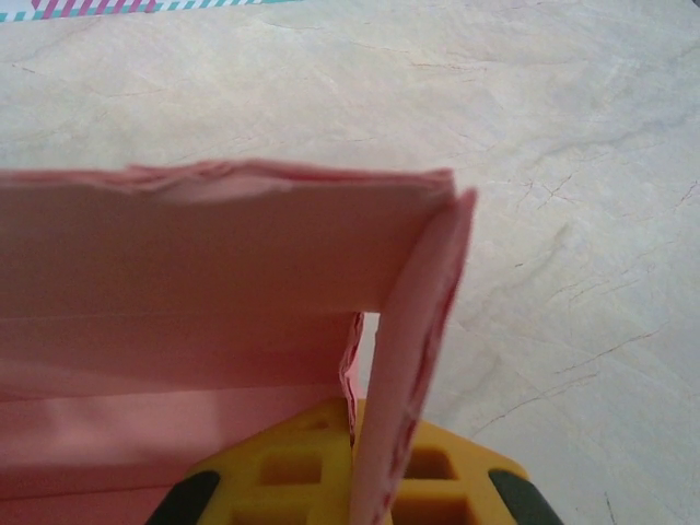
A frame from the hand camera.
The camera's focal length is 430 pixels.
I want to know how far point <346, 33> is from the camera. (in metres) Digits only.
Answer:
0.322
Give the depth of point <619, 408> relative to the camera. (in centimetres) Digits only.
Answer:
19.4
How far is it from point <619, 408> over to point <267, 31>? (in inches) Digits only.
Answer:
12.8
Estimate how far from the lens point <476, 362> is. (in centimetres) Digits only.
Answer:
20.0
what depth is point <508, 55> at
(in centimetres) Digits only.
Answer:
32.2
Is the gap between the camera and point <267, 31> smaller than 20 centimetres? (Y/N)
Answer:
N
